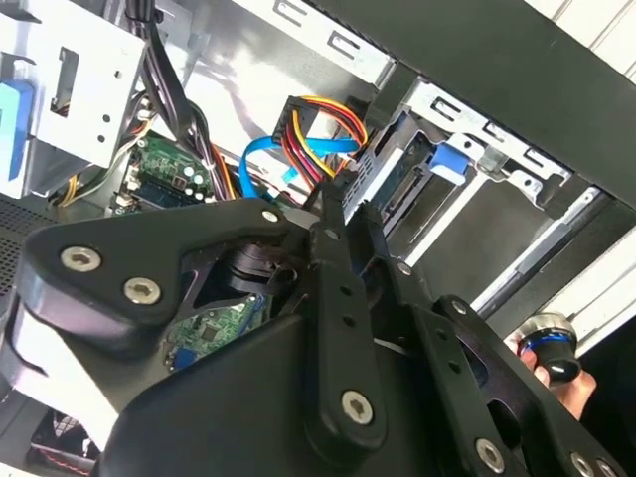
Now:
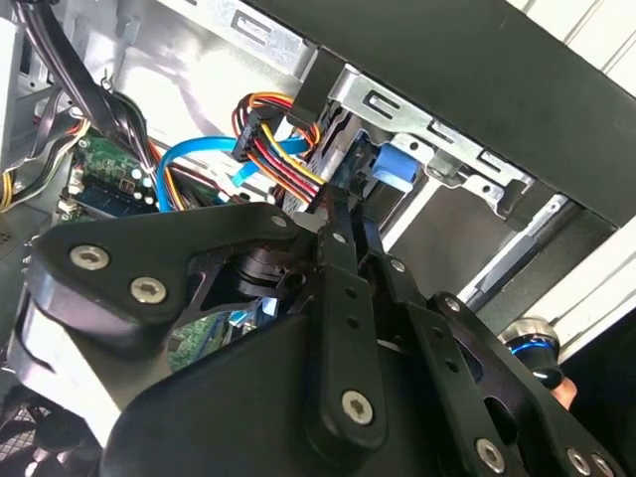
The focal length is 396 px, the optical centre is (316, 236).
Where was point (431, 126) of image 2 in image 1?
[486, 127]
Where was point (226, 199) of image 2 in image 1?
[275, 195]
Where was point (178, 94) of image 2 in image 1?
[228, 99]
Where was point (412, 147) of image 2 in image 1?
[466, 146]
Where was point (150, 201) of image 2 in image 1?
[200, 197]
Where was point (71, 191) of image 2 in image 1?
[129, 187]
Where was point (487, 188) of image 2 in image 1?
[528, 182]
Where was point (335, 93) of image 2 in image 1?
[407, 99]
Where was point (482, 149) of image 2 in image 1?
[528, 147]
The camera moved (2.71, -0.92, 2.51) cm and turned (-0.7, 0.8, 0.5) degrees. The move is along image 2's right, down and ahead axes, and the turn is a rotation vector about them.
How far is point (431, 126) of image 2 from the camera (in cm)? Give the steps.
In image 1: (486, 127)
Lens distortion: small
Without the rotation = (486, 127) rotated by (0.7, -0.8, -0.5) degrees = (479, 121)
Parallax in x = 479 − 431 = 48 px
Pixels from centre = 479 − 316 = 163 px
Depth = (focal length × move right − pixels from centre × move ahead) ÷ parallax = (396 × 2.71 − 163 × 2.51) ÷ 48 = (1073.16 − 409.13) ÷ 48 = 664.03 ÷ 48 = 13.8 cm
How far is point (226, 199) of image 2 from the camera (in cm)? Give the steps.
In image 1: (275, 195)
Lens distortion: small
Without the rotation = (275, 195) rotated by (0.7, -0.8, -0.5) degrees = (269, 190)
Parallax in x = 269 − 226 = 43 px
Pixels from centre = 269 − 316 = -47 px
Depth = (focal length × move right − pixels from centre × move ahead) ÷ parallax = (396 × 2.71 − (-47) × 2.51) ÷ 43 = (1073.16 − (-117.97)) ÷ 43 = 1191.13 ÷ 43 = 27.7 cm
